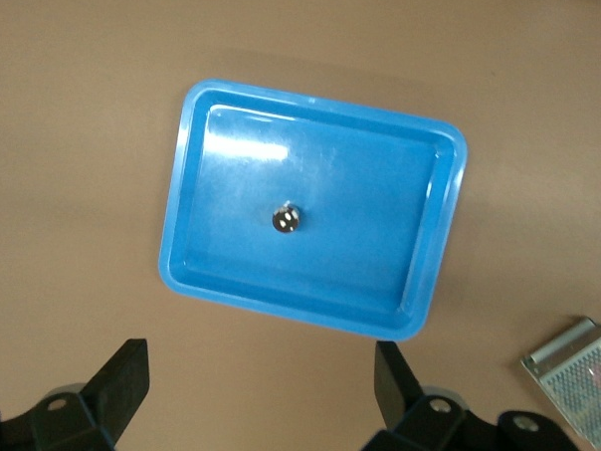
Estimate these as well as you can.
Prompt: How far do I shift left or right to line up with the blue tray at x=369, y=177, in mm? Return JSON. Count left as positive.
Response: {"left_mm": -113}

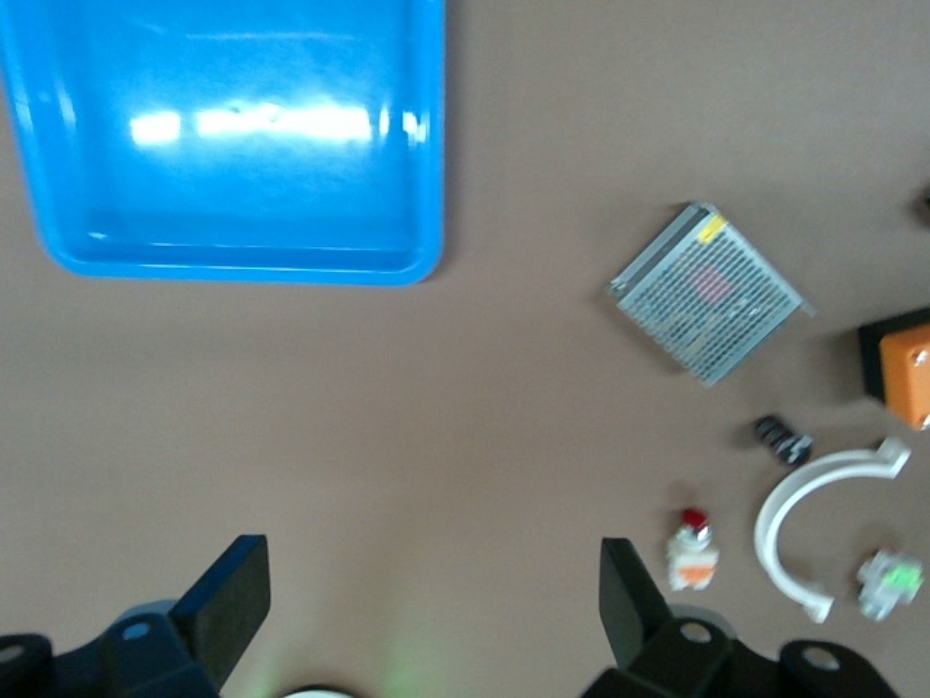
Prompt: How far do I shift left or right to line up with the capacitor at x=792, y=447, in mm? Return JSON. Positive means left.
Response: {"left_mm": -284}

